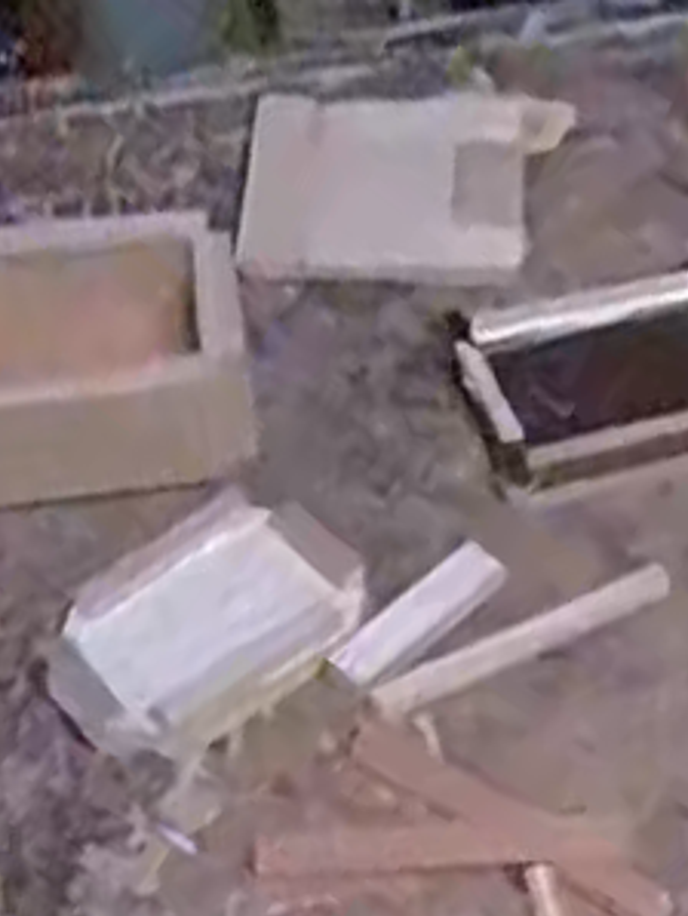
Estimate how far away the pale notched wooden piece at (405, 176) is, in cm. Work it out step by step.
Edge pixels: (253, 118), (573, 126)
Actual span ~ 14.0 cm
Span in pixels = sqrt((573 - 253)**2 + (126 - 118)**2) = 320 px
Focal length ~ 1750 px
Depth = focal length * actual span / span in pixels = 1750 * 14.0 / 320 = 76.6 cm
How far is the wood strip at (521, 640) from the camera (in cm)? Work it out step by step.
Edge pixels: (375, 706), (670, 577)
Actual span ~ 11.3 cm
Span in pixels = sqrt((670 - 375)**2 + (706 - 577)**2) = 322 px
Depth = focal length * actual span / span in pixels = 1750 * 11.3 / 322 = 61.4 cm
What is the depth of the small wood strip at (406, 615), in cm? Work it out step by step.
Edge pixels: (344, 680), (493, 555)
Actual span ~ 6.9 cm
Span in pixels = sqrt((493 - 344)**2 + (680 - 555)**2) = 194 px
Depth = focal length * actual span / span in pixels = 1750 * 6.9 / 194 = 62.2 cm
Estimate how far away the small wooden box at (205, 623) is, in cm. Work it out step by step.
Edge pixels: (67, 718), (337, 538)
Actual span ~ 11.5 cm
Span in pixels = sqrt((337 - 67)**2 + (718 - 538)**2) = 324 px
Depth = focal length * actual span / span in pixels = 1750 * 11.5 / 324 = 62.1 cm
